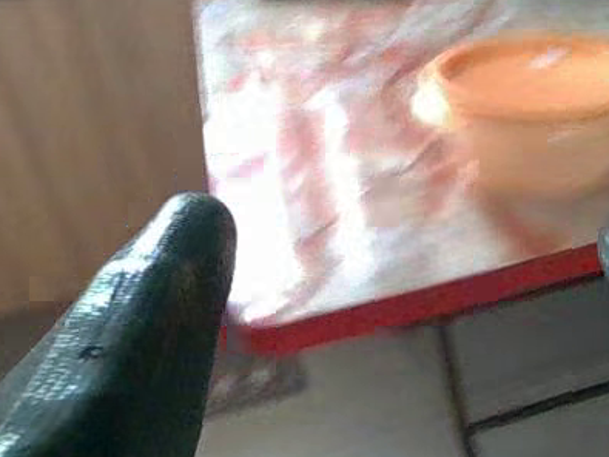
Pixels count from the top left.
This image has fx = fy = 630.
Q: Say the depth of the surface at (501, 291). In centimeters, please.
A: It's about 28.5 centimeters away.
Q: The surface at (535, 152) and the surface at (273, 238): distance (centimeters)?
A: Roughly 14.0 centimeters in a straight line.
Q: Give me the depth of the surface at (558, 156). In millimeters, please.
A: The camera is 306 millimeters from the surface at (558, 156).
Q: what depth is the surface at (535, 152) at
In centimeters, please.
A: Approximately 30.7 centimeters.
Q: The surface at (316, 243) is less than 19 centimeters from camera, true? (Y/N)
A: N.
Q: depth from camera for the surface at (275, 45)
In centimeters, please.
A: 63.2 centimeters from the camera.
